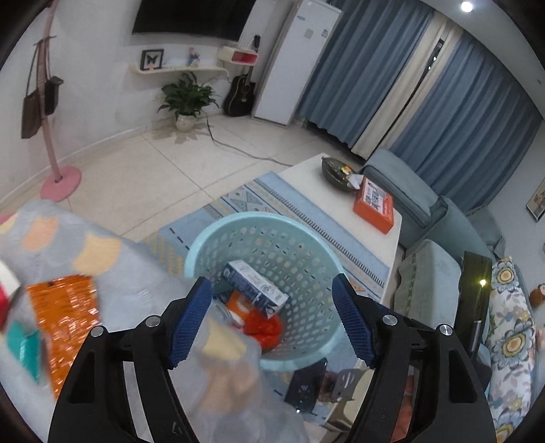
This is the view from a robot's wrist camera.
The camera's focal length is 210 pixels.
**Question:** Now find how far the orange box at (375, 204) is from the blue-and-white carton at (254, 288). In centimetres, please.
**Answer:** I'd say 83.2 cm.

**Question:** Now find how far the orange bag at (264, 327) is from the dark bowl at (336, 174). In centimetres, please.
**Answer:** I'd say 83.5 cm.

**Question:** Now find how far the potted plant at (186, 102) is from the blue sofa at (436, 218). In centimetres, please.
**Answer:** I'd say 217.0 cm.

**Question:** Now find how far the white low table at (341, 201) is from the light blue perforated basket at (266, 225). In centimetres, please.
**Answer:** I'd say 70.4 cm.

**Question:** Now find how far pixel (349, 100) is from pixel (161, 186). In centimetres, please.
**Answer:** I'd say 221.0 cm.

